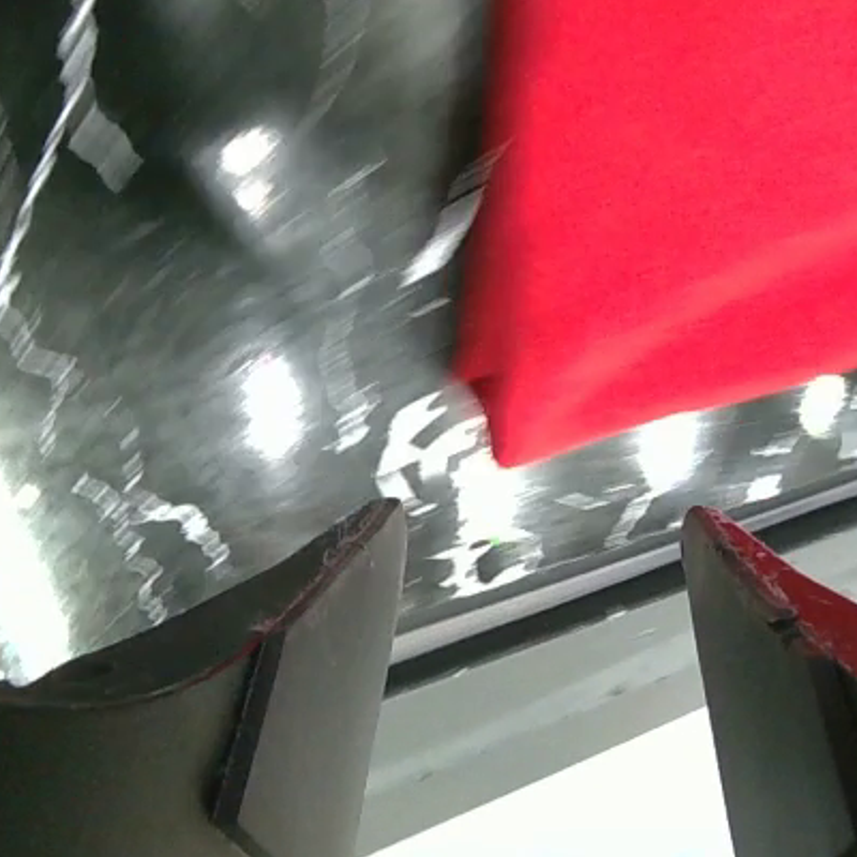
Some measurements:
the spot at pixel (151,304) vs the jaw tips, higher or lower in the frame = higher
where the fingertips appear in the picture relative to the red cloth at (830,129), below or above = below
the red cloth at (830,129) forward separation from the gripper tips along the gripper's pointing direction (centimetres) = 6.8
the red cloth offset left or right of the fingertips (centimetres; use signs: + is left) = -5.6
